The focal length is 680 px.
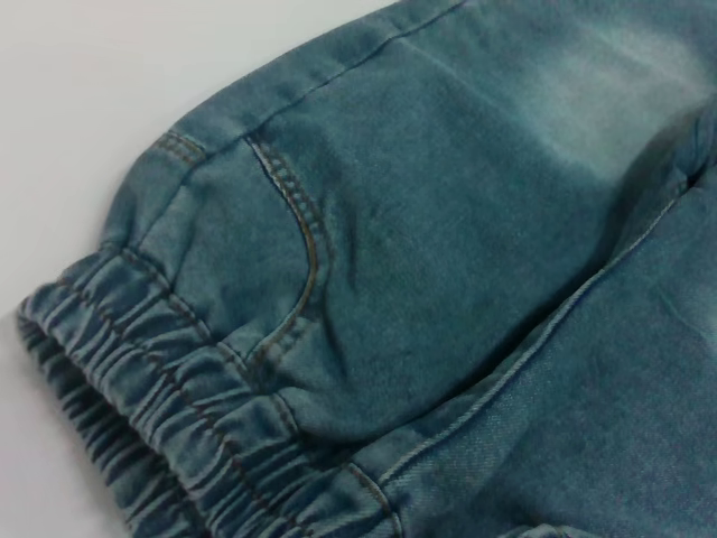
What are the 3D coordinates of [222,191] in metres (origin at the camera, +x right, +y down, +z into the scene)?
(-0.055, -0.035, 0.291)

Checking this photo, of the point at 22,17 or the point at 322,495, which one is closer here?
the point at 322,495

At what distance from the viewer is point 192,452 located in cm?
23.0

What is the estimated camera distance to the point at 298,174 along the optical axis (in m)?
0.308

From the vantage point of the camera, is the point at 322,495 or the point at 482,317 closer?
the point at 322,495

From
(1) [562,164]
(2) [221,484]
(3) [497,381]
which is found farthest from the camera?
(1) [562,164]

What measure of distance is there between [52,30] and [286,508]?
0.774 ft

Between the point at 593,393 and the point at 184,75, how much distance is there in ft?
0.766

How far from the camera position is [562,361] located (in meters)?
0.292

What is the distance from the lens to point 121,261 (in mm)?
261

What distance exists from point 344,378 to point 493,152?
0.498 feet

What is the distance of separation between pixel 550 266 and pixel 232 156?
156mm

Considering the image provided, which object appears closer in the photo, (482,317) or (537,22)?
(482,317)

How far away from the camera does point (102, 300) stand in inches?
9.85

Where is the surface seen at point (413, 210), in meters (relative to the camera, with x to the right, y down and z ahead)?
(0.029, -0.029, 0.316)

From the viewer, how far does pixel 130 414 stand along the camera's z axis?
0.233m

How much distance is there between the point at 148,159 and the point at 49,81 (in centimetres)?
5.9

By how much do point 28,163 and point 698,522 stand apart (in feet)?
1.005

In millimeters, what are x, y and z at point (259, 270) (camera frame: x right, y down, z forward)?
(-37, -1, 278)

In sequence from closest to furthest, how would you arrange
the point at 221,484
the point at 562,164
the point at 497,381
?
the point at 221,484 < the point at 497,381 < the point at 562,164

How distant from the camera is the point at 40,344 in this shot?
0.804ft

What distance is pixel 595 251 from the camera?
336mm

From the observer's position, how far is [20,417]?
0.234 metres
